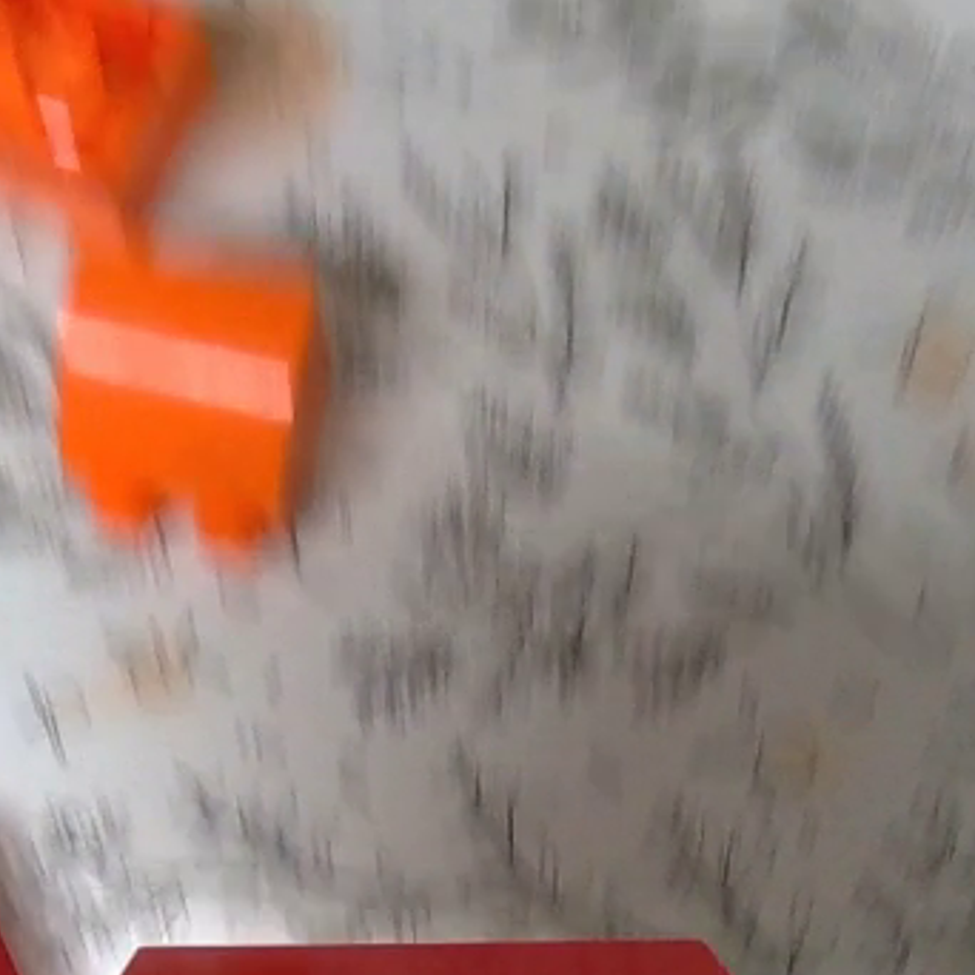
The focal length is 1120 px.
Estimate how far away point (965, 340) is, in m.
0.175
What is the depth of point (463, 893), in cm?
16.5
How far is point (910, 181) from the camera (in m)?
0.177
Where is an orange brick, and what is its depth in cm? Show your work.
Position in the image: (192, 380)
Edge pixels: (183, 502), (200, 261)
Size in pixels = sqrt((200 - 183)**2 + (502 - 261)**2) = 242 px
Real size ~ 3.2 cm
Depth = focal length * real size / size in pixels = 1120 * 3.2 / 242 = 14.8 cm
